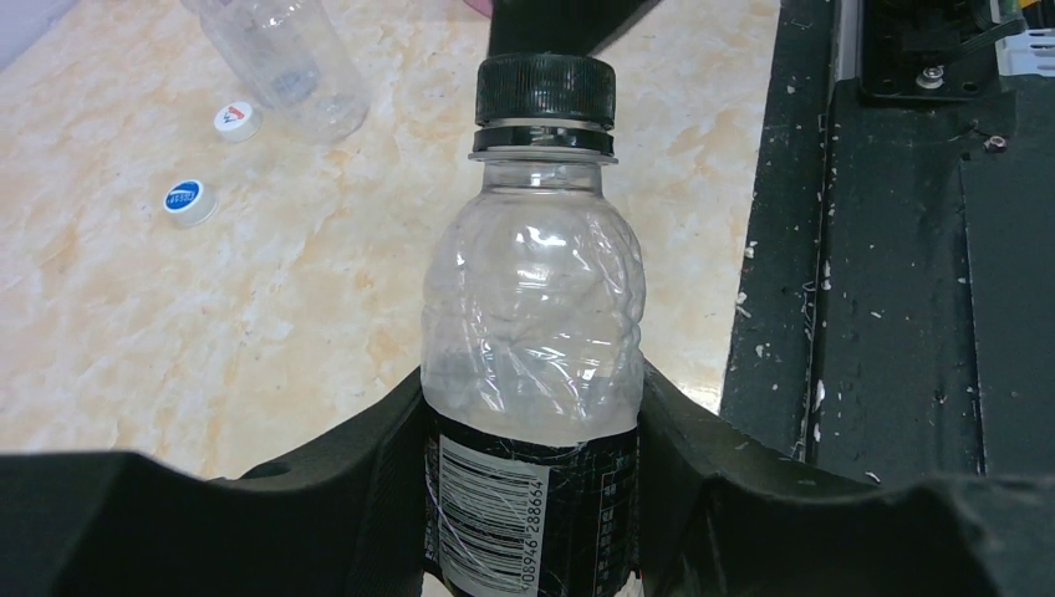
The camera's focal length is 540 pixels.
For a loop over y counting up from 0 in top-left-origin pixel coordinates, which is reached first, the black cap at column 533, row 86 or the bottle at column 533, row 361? The black cap.
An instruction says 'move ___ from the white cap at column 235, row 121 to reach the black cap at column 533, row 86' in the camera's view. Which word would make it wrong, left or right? Left.
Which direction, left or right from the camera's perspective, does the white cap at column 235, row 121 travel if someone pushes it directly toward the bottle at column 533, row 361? Right.
